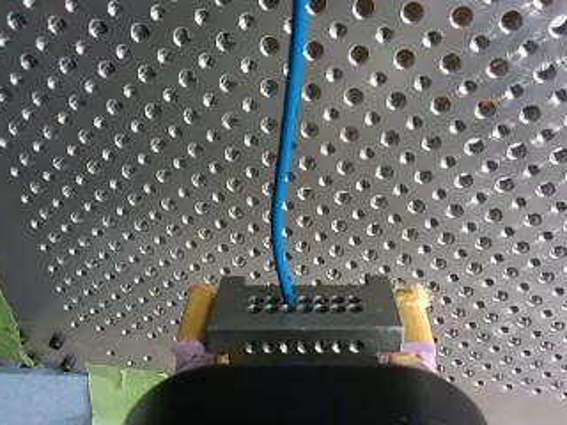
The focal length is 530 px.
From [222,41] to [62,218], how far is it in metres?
0.160

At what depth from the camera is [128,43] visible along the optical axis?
252 mm

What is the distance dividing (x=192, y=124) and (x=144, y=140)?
0.098 feet

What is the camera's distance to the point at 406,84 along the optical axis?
0.242m

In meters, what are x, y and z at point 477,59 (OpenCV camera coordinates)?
(0.084, -0.066, 0.230)

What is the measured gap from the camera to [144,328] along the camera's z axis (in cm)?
39.1

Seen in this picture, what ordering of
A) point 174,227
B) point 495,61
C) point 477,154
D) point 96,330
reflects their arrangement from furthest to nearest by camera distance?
point 96,330 → point 174,227 → point 477,154 → point 495,61

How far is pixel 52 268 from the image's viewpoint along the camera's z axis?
0.367m

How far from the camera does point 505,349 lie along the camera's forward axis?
13.47 inches

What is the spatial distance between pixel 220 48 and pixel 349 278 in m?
0.157

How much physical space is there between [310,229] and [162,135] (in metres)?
0.097

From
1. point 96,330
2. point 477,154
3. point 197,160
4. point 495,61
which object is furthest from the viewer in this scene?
point 96,330

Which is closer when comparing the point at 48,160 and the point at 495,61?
the point at 495,61

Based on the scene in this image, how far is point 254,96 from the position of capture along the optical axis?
25.8 cm

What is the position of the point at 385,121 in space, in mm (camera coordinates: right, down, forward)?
(49, -44, 255)

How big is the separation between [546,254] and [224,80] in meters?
0.195

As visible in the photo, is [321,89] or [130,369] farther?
[130,369]

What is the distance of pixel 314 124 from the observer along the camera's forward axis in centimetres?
26.8

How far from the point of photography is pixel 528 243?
0.285 m

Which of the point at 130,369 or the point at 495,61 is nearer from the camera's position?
the point at 495,61

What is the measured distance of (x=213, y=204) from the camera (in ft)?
1.003

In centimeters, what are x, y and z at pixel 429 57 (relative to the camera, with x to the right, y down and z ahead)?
(6.4, -6.7, 23.3)

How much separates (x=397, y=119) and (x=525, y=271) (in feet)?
0.400
